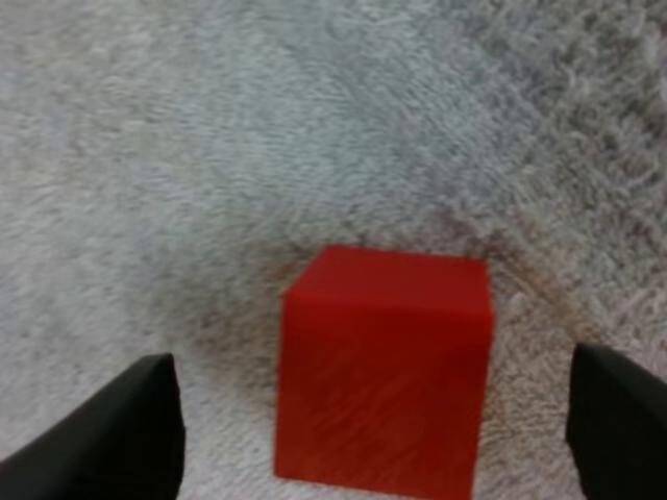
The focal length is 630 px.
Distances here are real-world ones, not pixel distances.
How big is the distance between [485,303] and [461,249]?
0.033 meters

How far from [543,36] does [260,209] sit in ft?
0.250

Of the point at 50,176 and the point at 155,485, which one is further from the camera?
the point at 50,176

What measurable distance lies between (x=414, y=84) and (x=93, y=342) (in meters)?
0.112

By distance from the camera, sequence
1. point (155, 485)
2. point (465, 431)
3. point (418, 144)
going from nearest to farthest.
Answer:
point (155, 485), point (465, 431), point (418, 144)

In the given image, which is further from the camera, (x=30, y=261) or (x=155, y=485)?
(x=30, y=261)

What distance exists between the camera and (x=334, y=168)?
153mm

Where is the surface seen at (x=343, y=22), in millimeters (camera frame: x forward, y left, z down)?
(144, -1, -54)

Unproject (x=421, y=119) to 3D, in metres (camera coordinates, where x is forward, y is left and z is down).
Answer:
(0.146, -0.018, -0.032)

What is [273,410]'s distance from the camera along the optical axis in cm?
17.3

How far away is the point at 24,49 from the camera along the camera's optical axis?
15.9 centimetres

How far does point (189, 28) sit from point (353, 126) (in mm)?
45

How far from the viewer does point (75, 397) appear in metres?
0.184

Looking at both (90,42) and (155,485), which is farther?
(90,42)

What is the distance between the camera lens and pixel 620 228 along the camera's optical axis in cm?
14.5

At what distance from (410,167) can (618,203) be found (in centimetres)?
4.7

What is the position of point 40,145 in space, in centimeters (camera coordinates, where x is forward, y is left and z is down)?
(16.5, 7.8, -3.0)

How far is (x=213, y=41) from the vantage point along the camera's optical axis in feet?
0.495

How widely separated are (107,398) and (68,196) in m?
0.091

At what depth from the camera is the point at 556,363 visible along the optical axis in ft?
0.509

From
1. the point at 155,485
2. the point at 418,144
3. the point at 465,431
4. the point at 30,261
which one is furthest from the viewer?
the point at 30,261

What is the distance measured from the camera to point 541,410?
0.521 ft

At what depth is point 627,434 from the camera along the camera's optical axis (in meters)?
0.090
